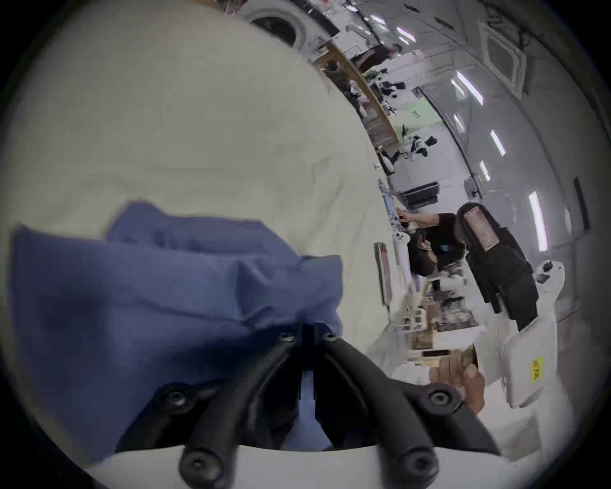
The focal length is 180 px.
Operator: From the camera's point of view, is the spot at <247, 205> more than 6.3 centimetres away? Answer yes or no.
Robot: Yes.
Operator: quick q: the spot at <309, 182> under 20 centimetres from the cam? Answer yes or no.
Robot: No.
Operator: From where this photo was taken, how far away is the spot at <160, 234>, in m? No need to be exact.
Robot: 0.08 metres or so.
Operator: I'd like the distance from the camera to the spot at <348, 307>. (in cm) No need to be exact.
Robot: 26 centimetres from the camera.
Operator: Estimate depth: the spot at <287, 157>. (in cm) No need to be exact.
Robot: It's 21 centimetres away.
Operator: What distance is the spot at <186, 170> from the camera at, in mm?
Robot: Depth: 109 millimetres.
